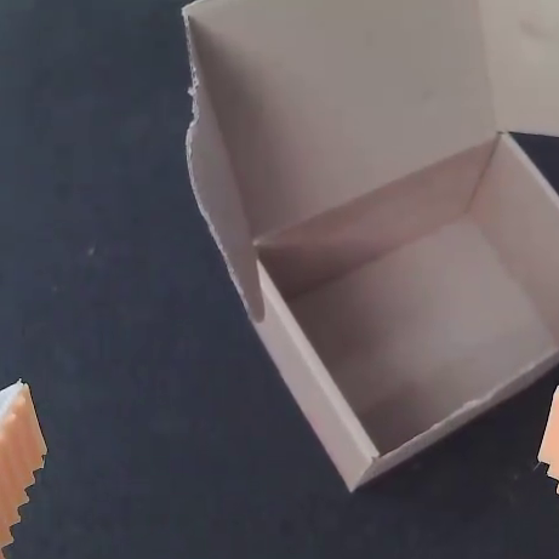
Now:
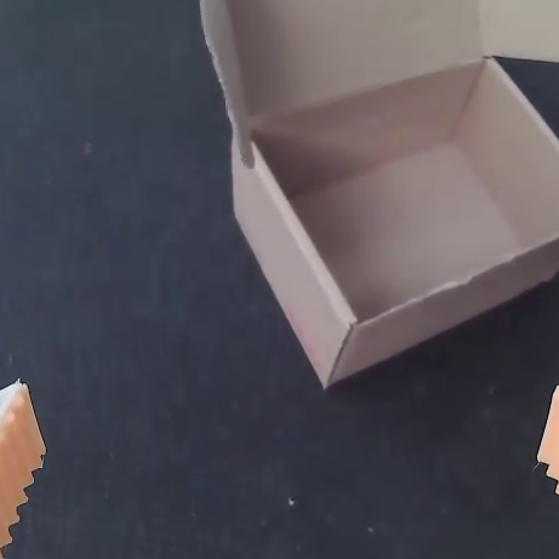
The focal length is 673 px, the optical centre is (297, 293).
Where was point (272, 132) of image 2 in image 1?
[278, 244]
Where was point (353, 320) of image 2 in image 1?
[375, 454]
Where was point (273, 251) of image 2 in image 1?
[289, 369]
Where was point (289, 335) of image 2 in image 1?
[311, 442]
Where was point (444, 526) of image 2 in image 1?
out of view
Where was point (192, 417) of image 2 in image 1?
[221, 532]
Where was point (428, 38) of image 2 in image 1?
[437, 123]
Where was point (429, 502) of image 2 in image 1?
out of view
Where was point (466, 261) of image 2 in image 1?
[486, 346]
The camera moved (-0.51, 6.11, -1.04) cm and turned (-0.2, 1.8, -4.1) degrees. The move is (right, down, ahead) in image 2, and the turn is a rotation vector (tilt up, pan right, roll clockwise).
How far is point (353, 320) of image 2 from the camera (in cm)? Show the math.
Match in image 1: (375, 454)
Lens distortion: too large to triangulate
Depth by eye: about 29.7 cm
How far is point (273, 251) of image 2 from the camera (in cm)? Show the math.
Match in image 1: (289, 369)
Lens distortion: small
With the camera's turn undone = (289, 369) rotated by (0.2, -1.8, 4.1) degrees = (263, 365)
Shift in y = 365 - 251 = 114 px
Pixels from centre = 365 - 293 = 72 px
Depth = (focal length * move down - pixels from centre * move ahead) / shift = (673 * 6.11 - 72 * (-1.04)) / 114 = (4112.03 - (-74.88)) / 114 = 4186.91 / 114 = 36.7 cm
